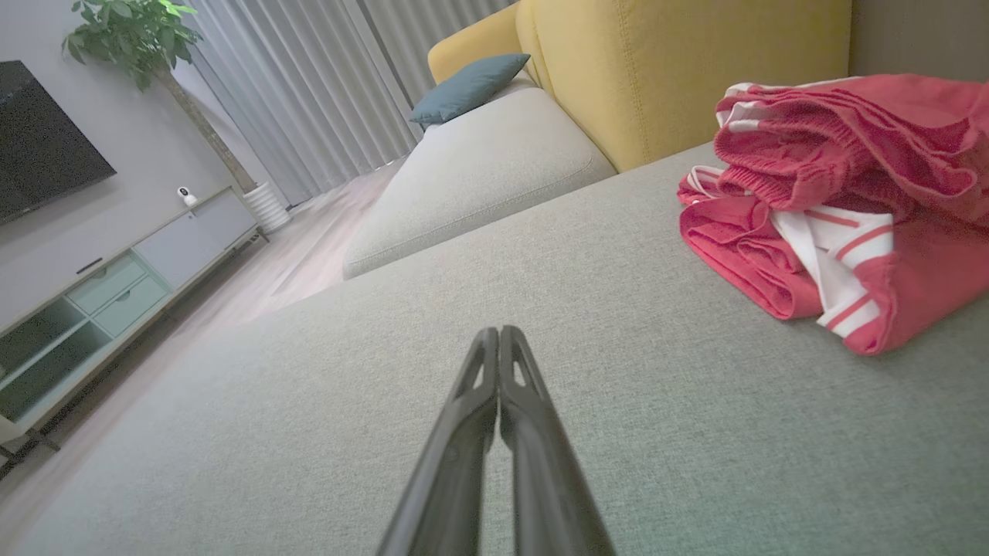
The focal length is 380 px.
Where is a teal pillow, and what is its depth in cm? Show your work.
Position in the image: (461, 93)
Opposite edges: (418, 122), (521, 53)
Size in pixels = √((521 − 418)² + (122 − 53)²) = 124 px
Real size ≈ 55.0 cm
Distance from the camera = focal length × real size / size in pixels = 380 × 55.0 / 124 = 168.5 cm
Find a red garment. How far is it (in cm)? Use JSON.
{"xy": [867, 144], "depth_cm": 16.4}
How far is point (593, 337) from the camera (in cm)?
24.9
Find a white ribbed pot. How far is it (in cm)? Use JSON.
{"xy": [263, 201], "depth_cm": 318.6}
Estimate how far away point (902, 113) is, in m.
0.17
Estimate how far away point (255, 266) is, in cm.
257.0
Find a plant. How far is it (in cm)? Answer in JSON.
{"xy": [132, 35], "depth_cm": 243.1}
